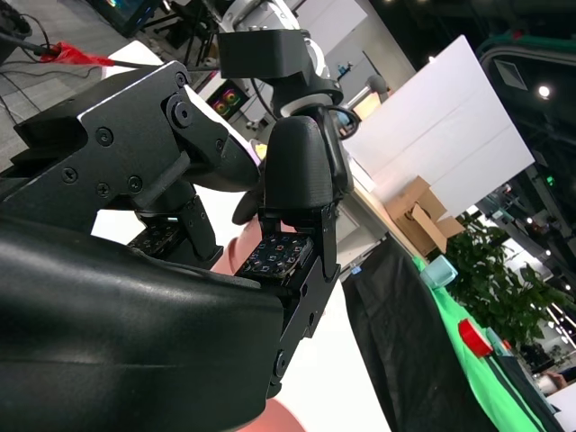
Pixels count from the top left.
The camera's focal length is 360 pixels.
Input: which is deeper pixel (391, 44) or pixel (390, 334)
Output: Pixel (391, 44)
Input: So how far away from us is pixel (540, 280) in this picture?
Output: 3.32 metres
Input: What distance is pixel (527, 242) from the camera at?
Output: 4.34 metres
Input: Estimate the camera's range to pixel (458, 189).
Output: 2.36 metres
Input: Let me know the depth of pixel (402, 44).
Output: 4.07 metres
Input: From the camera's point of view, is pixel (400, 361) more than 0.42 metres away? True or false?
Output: True
